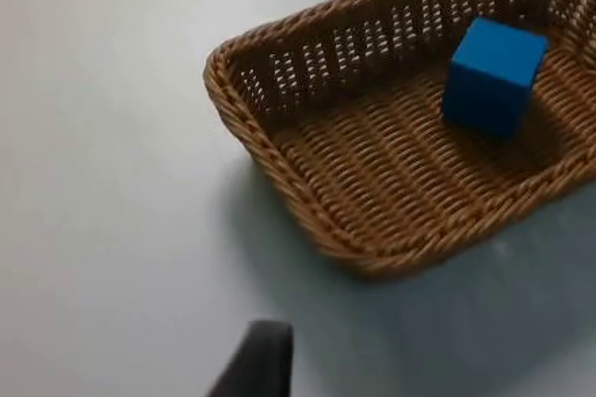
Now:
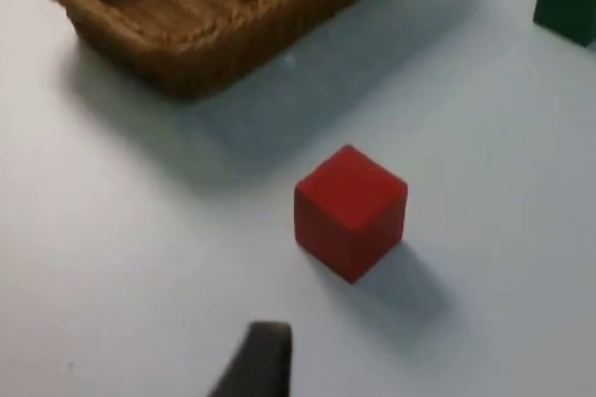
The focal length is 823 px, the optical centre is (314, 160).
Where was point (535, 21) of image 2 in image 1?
out of view
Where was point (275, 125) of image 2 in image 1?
[467, 353]
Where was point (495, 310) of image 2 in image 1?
out of view
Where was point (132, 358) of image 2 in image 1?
out of view
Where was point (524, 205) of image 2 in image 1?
out of view
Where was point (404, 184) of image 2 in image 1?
out of view
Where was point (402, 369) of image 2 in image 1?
out of view
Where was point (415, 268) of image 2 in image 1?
out of view
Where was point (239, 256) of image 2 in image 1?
out of view
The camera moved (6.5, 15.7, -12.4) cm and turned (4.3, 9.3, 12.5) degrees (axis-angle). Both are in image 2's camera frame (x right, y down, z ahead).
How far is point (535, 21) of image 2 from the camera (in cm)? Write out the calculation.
Same point in image 1: out of view, so can't triangulate
Depth by eye ≈ 67.4 cm
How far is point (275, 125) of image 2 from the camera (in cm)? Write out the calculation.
Same point in image 1: (467, 353)
Lens distortion: small
Without the rotation = (467, 353) rotated by (-4.3, -9.3, -12.5) degrees = (379, 391)
Parallax in y = 391 - 125 = 266 px
Pixels from centre = 391 - 160 = 231 px
Depth = (focal length · move down - pixels from centre · move ahead) / parallax = (823 · 15.7 - 231 · (-12.4)) / 266 = (12921.1 - (-2864.4)) / 266 = 15785.5 / 266 = 59.3 cm
